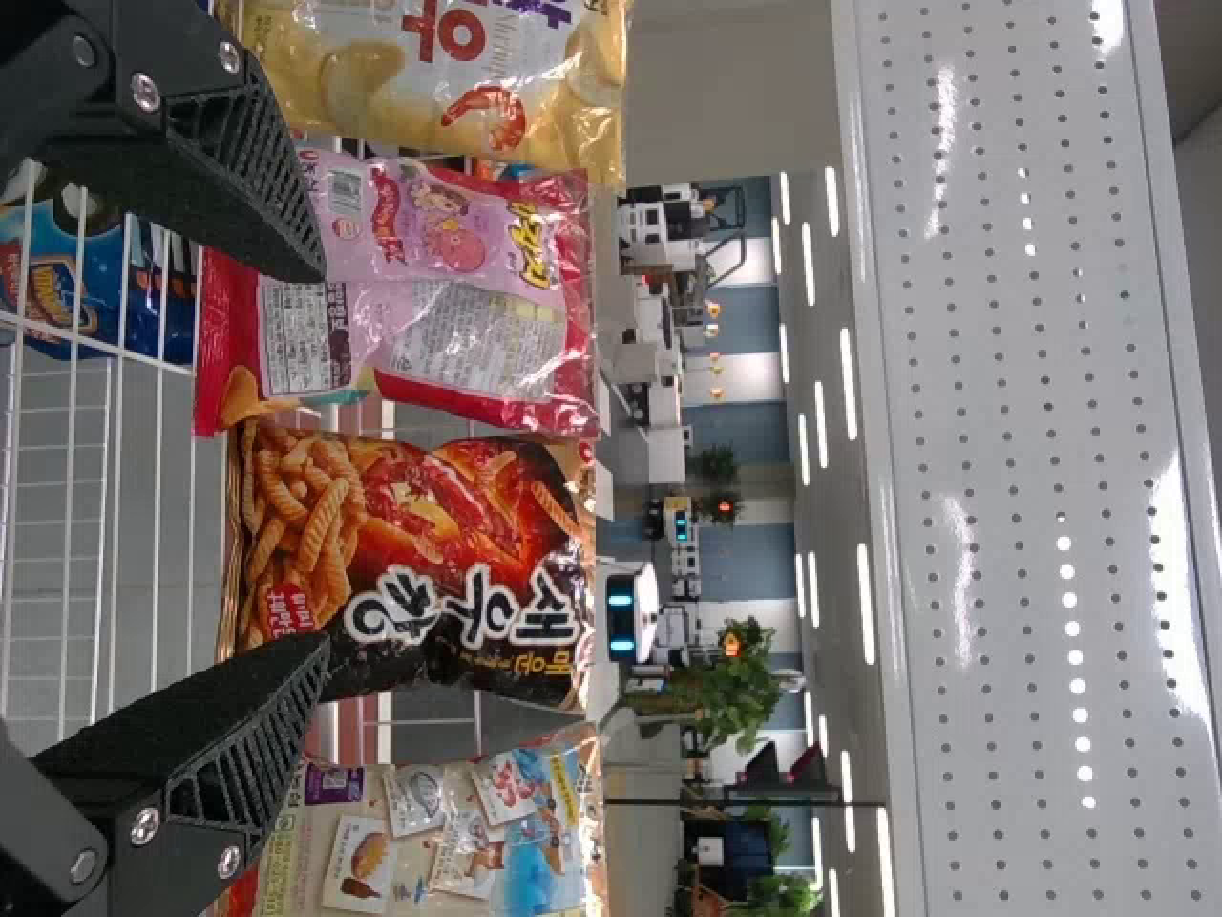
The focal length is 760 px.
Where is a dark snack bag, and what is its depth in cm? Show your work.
Pixel: (443, 562)
Opposite edges: (229, 556), (593, 577)
Apparent size = sqrt((593 - 229)^2 + (577 - 556)^2) = 365 px
True size ≈ 19.6 cm
Distance = focal length * true size / apparent size = 760 * 19.6 / 365 = 40.8 cm
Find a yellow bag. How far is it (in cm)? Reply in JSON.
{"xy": [516, 81], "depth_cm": 46.1}
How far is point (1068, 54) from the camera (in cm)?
45.5
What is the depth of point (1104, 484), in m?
0.425
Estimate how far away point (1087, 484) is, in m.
0.426
